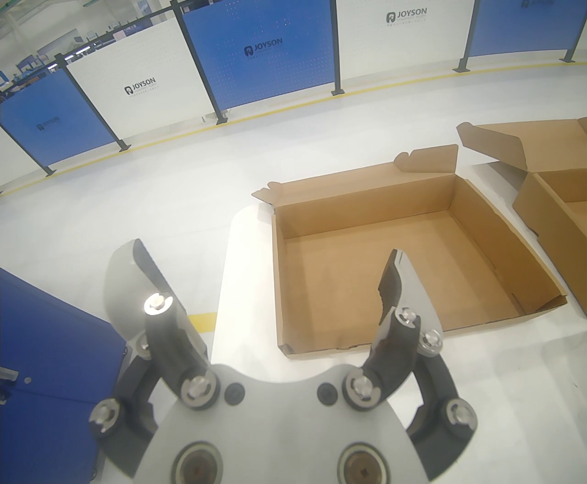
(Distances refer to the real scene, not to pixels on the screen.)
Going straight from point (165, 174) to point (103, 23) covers 6 feet.
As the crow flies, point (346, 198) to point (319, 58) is 9 feet.
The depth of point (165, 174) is 8 feet.
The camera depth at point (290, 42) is 8 feet.
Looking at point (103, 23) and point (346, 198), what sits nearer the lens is point (346, 198).
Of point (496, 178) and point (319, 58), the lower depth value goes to point (496, 178).
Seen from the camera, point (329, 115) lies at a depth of 8 feet.
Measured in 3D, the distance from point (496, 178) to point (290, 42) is 9 feet.
